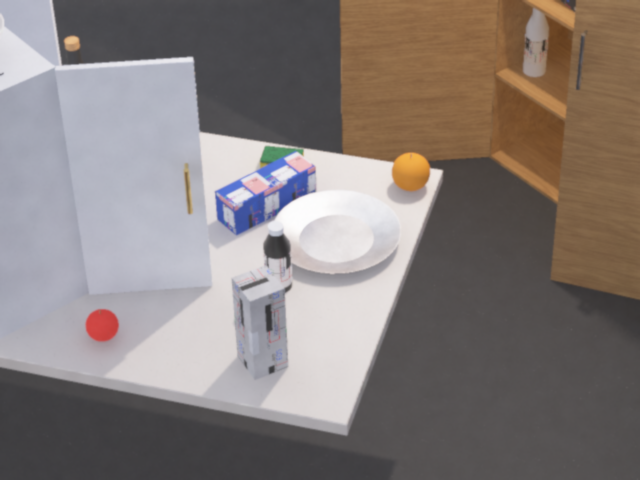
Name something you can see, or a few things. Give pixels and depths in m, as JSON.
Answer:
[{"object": "plate", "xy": [339, 231], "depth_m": 3.334}, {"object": "box", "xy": [260, 322], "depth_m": 2.935}]

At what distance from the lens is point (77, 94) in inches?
114.15

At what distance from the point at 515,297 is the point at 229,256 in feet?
3.660

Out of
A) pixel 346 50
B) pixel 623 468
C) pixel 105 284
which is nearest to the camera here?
pixel 105 284

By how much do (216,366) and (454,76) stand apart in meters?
1.634

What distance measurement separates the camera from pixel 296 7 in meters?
5.241

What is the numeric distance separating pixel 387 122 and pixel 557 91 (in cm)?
47.8

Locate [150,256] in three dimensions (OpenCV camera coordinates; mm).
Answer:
(-328, 32, 3155)

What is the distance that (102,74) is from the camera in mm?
2877

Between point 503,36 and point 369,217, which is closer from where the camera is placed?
point 369,217

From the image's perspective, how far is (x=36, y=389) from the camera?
3951mm

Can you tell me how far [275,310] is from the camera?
9.634 ft

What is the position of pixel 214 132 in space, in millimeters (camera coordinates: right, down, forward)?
(-306, -312, 4735)

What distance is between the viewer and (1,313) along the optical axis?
121.55 inches

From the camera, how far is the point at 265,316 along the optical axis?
2.933 metres

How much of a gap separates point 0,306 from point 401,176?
2.861 ft

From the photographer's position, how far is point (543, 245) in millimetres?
4318
